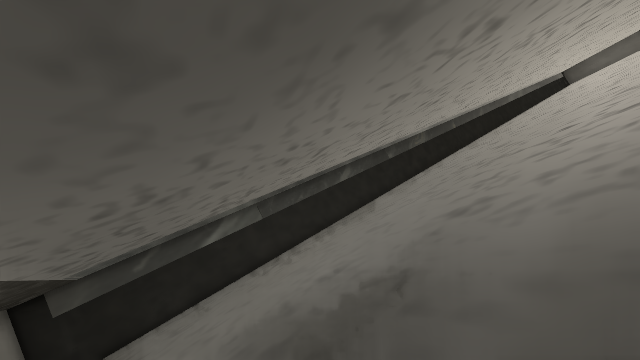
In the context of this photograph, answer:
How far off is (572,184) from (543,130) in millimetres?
455

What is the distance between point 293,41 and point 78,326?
68.6cm

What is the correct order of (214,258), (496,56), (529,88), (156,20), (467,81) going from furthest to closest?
(529,88) > (214,258) > (467,81) > (496,56) > (156,20)

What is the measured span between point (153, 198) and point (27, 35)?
23.1cm

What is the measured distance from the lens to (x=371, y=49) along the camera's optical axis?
0.660 ft

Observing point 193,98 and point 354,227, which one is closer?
point 193,98

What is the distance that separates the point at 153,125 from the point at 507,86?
1.418 metres

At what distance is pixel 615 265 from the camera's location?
0.333ft

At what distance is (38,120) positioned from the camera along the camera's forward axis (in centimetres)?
11.4

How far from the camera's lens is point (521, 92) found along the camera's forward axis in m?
2.035

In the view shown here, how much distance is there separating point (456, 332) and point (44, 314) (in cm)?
71.9

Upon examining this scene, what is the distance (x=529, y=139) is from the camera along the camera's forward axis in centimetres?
51.8

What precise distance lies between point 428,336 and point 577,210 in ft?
0.420

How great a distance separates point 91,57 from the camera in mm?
98

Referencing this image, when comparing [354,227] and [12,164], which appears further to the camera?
[354,227]

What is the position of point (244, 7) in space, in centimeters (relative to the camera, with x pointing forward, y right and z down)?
(11.0, -3.3, -7.4)

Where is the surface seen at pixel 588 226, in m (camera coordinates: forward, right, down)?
(0.135, 0.142, 0.025)

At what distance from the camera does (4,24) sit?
7.6 cm

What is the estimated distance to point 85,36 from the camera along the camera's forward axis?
9.0cm

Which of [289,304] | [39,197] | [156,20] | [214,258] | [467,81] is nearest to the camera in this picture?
[156,20]

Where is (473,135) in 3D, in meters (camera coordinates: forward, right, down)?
(1.461, 0.878, -0.255)

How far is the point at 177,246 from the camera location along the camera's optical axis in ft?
2.034

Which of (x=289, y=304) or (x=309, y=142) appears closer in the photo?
(x=289, y=304)
